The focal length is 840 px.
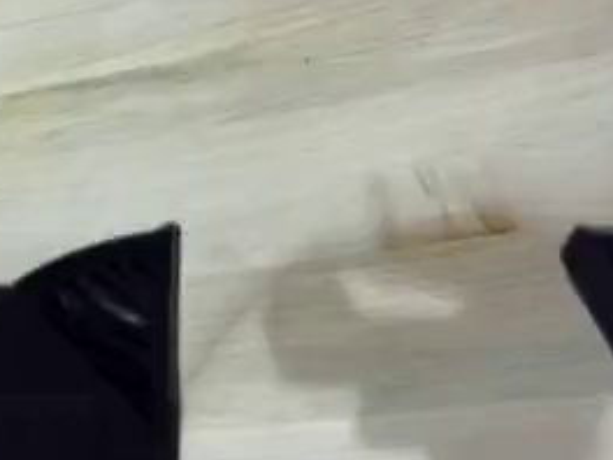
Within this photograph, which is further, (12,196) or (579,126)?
(12,196)

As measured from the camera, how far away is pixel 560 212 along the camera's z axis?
1.602ft

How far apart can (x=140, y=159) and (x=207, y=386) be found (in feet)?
0.480

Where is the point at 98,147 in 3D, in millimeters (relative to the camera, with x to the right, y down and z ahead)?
(-133, -53, 528)

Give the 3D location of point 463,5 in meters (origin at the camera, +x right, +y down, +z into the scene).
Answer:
(0.089, -0.130, 0.506)

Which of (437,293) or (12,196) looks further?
(12,196)

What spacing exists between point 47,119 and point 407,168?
0.231 m

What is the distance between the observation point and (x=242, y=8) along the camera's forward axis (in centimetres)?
52.4

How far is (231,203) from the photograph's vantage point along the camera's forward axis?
513 mm

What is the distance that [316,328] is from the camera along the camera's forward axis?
499 mm

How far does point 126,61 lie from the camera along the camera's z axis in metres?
0.531

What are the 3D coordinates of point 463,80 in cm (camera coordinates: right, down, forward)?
(8.8, -8.6, 50.2)

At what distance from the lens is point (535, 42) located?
0.499 m

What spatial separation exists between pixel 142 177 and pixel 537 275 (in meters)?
0.236

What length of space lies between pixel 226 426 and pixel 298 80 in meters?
0.211

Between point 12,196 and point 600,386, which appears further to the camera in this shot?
point 12,196

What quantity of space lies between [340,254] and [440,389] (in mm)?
92

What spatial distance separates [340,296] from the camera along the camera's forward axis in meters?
0.499

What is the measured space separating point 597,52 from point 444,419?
0.721 feet

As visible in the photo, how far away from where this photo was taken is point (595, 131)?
0.491 metres

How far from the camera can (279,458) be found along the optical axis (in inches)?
19.49
